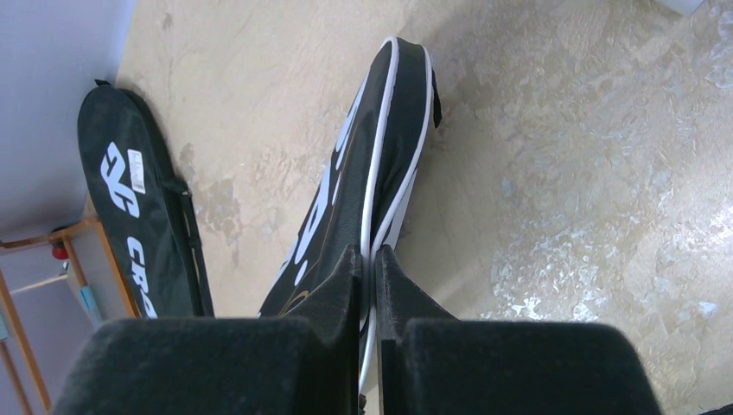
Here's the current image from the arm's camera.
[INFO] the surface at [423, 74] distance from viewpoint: 16 centimeters
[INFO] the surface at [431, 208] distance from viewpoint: 33 centimeters
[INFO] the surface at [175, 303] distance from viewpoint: 56 centimeters
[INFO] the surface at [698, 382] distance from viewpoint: 25 centimeters
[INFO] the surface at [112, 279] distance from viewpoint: 66 centimeters
